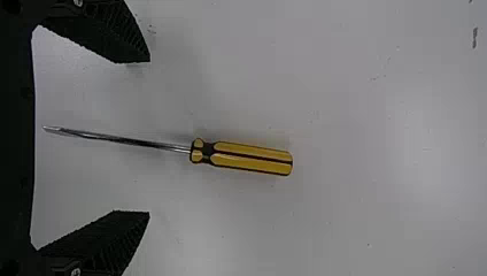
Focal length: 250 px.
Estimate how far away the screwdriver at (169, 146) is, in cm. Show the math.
Actual span ~ 18.5 cm
Edge pixels: (43, 129), (291, 164)
Apparent span = sqrt((291 - 43)**2 + (164 - 129)**2) = 250 px
Distance from the camera = focal length * actual span / apparent span = 250 * 18.5 / 250 = 18.5 cm
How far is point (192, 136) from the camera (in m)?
0.197
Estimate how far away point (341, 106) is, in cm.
20.8
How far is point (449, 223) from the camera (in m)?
0.251
